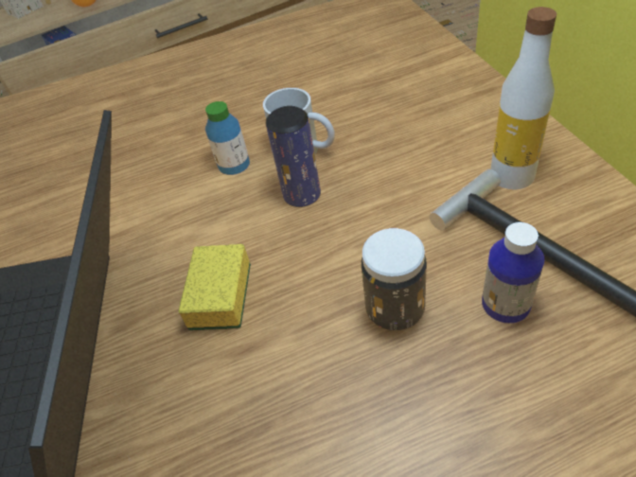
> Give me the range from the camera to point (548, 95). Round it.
25 inches, roughly.
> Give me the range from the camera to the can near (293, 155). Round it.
27 inches, roughly.
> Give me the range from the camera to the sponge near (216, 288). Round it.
25 inches, roughly.
